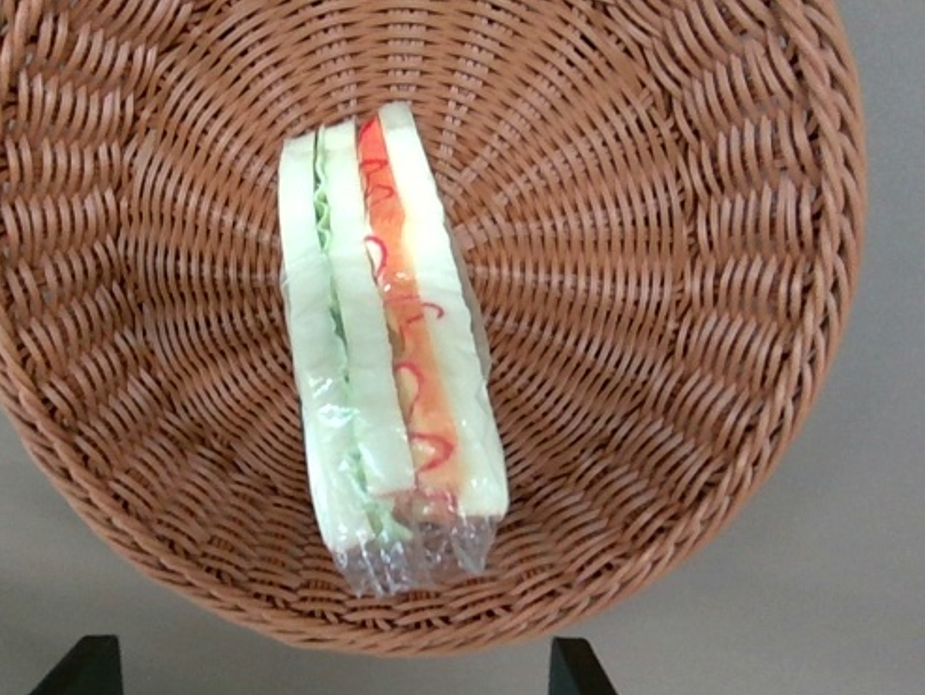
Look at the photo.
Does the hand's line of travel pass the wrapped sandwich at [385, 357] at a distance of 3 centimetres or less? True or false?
False
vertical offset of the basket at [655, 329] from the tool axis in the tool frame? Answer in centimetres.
The up/down offset of the basket at [655, 329] from the tool axis, in gripper coordinates, is 6.5 centimetres up.
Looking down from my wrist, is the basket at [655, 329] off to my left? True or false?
False
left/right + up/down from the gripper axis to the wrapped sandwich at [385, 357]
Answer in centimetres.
It's 1.0 centimetres to the right and 6.2 centimetres up.
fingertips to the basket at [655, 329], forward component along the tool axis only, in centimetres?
12.5 centimetres or so.
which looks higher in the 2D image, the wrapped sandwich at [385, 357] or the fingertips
In the 2D image, the wrapped sandwich at [385, 357] appears higher than the fingertips.
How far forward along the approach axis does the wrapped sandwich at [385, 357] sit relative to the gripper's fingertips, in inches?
Close to 1.6 inches.
